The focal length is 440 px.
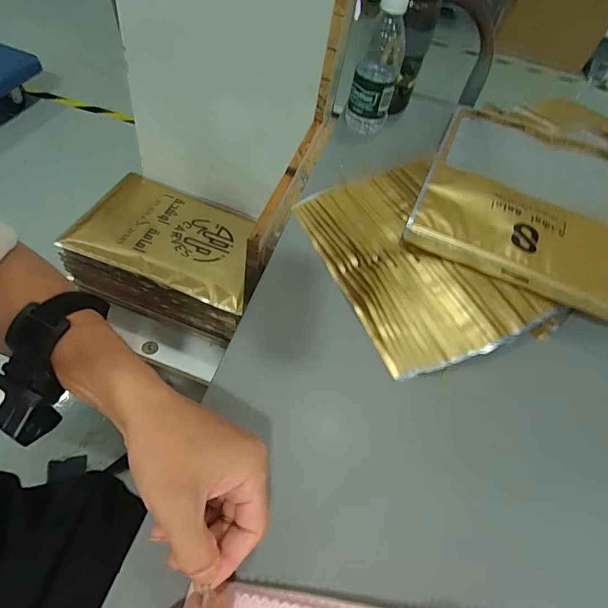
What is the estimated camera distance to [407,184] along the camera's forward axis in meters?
0.53

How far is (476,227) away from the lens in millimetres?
485

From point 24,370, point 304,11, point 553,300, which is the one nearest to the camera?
point 24,370

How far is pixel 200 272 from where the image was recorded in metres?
0.76

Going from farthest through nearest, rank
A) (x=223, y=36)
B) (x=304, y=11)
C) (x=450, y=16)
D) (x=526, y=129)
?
(x=450, y=16) > (x=223, y=36) > (x=304, y=11) > (x=526, y=129)

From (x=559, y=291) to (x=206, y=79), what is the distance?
36.10 inches

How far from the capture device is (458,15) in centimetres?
190.7

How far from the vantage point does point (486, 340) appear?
0.42 m

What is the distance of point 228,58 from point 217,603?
979mm

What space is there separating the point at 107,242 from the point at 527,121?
0.70 meters

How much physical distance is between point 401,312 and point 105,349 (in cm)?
27.3

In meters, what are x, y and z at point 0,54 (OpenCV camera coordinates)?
(-1.100, -0.903, 1.556)

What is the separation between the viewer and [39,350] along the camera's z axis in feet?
1.01

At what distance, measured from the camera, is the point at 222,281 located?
2.486 feet

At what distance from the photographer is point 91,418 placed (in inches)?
39.84

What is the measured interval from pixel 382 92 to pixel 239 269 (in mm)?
369

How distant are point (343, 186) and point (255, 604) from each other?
42.3 cm

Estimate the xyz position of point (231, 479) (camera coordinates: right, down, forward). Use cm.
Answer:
(-4.5, 10.9, 27.9)

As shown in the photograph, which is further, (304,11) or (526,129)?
(304,11)

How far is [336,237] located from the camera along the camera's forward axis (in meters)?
0.49

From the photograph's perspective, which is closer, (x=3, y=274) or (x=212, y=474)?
(x=212, y=474)

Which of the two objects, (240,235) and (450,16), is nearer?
(240,235)

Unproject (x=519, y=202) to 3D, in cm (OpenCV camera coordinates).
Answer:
(25.2, -11.9, 51.8)
